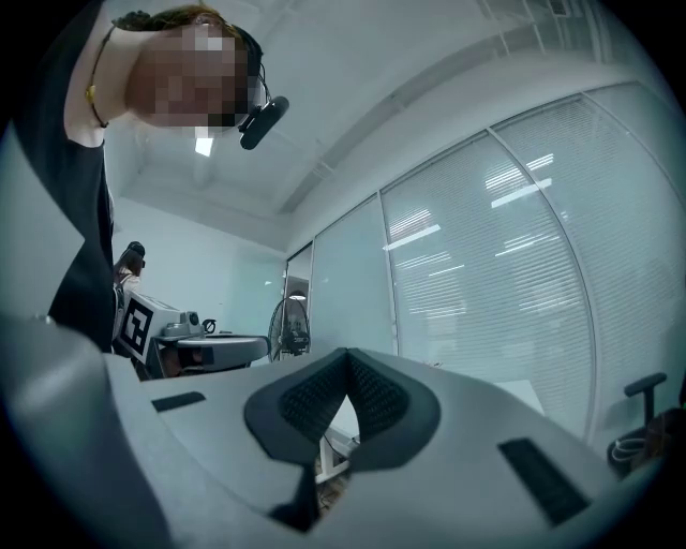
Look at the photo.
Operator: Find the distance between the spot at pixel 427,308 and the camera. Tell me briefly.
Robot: It's roughly 0.89 m from the lens.
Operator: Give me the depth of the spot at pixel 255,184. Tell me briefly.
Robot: Close to 2.34 m.
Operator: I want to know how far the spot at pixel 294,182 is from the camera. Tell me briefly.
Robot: Roughly 2.26 m.
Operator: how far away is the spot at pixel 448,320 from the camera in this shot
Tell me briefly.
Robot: Roughly 0.78 m from the viewpoint.
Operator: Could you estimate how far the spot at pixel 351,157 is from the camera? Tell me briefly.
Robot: Close to 1.89 m.
